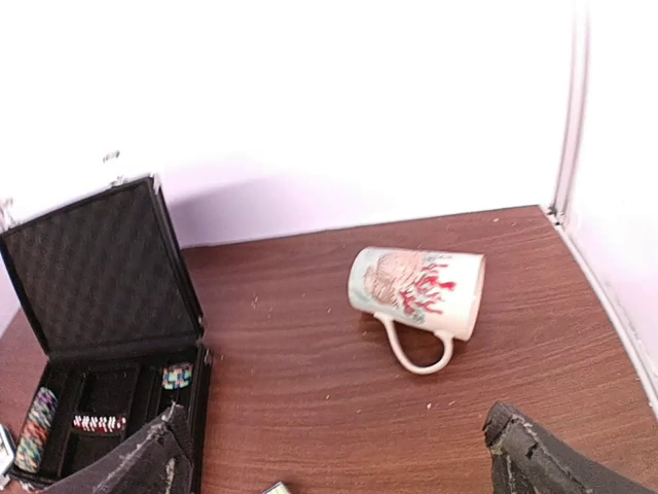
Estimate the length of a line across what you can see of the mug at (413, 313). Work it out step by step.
Actual size ≈ 12.9 cm
Opposite edges: (410, 371), (418, 251)
Size in the image = sqrt((418 - 410)^2 + (371 - 251)^2) = 120 px
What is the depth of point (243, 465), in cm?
29.7
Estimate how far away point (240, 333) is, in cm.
43.7
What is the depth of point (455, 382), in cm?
33.2
